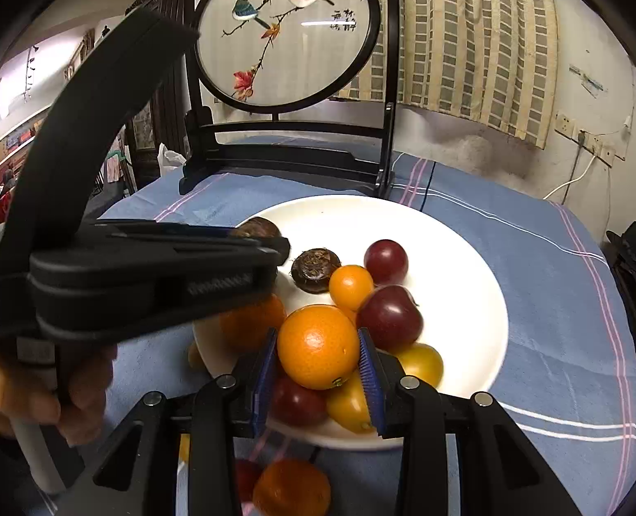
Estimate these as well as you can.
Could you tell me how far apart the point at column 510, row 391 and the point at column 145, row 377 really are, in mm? Best guess: 291 millimetres.
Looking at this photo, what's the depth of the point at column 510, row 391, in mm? Its depth is about 135 millimetres.
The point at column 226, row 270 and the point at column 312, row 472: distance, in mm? Straight line: 108 millimetres.
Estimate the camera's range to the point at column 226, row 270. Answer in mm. 72 millimetres from the camera.
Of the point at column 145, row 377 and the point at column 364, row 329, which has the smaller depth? The point at column 364, row 329 is closer to the camera.
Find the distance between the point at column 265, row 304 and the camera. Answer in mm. 155 millimetres, roughly.
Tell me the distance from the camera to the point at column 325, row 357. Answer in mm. Approximately 96 millimetres.
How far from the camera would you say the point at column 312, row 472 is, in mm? Approximately 93 millimetres.
